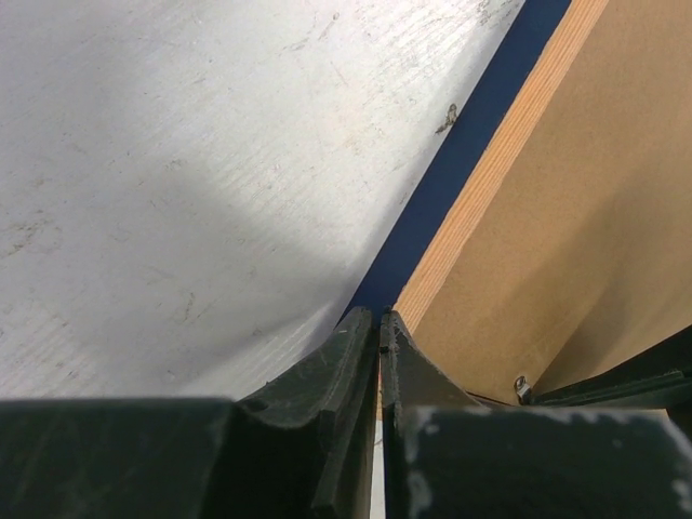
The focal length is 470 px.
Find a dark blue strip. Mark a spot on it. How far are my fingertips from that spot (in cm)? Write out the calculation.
Where the fingertips would meet: at (376, 318), depth ≈ 14.9 cm
Dark blue strip: at (492, 85), depth ≈ 16.0 cm
Ahead = object depth - fingertip depth = 16.0 - 14.9 = 1.1 cm
Right of the fingertips ≈ 3.9 cm
Down from the fingertips ≈ -7.8 cm
Straight-line distance = √(ahead² + right² + down²) = √(1.1² + 3.9² + (-7.8)²) = 8.8 cm
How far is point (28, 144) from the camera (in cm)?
9.6
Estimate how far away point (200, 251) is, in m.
0.12
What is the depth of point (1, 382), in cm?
10.9
